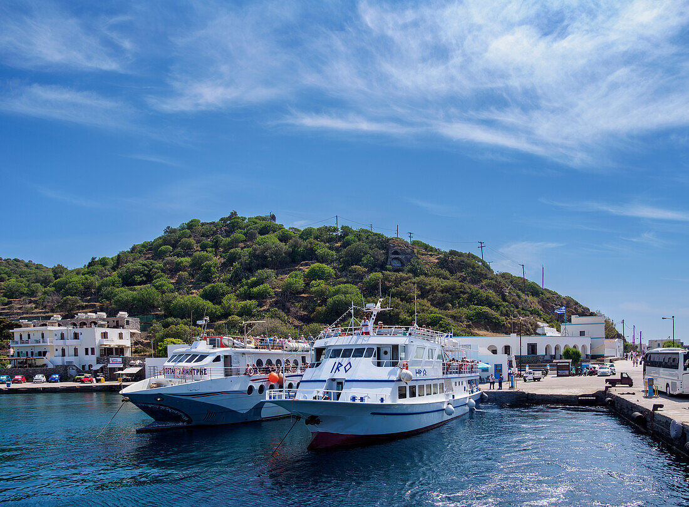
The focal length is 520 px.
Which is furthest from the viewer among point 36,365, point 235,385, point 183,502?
point 36,365

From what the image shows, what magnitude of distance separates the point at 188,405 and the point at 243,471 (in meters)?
11.1

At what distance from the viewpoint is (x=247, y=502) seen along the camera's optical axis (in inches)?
717

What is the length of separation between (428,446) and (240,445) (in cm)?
991

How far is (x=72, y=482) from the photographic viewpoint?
21094 millimetres

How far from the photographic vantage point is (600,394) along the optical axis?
39.5 meters

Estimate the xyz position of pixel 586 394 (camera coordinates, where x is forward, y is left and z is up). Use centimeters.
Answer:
(4041, -1886, -1100)

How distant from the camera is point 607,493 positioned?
60.6 ft

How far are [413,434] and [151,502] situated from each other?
13909 millimetres

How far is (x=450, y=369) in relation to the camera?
3500cm

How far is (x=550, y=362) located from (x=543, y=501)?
5854cm

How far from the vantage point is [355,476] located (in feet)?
67.9

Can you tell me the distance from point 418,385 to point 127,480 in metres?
15.1

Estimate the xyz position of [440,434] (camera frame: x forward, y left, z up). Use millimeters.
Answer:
(28828, -5309, -10078)

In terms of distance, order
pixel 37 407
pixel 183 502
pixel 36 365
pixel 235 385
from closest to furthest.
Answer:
pixel 183 502
pixel 235 385
pixel 37 407
pixel 36 365

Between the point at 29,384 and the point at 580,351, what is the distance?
76081mm

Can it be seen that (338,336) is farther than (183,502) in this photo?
Yes

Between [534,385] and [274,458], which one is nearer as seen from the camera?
[274,458]

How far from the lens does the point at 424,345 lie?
30.6m

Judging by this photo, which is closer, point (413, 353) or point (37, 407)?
point (413, 353)

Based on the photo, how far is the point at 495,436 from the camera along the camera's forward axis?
28594 millimetres

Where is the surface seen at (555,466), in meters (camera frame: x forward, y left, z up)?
(21.95, -8.92, -9.03)

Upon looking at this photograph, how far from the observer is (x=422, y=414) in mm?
28078
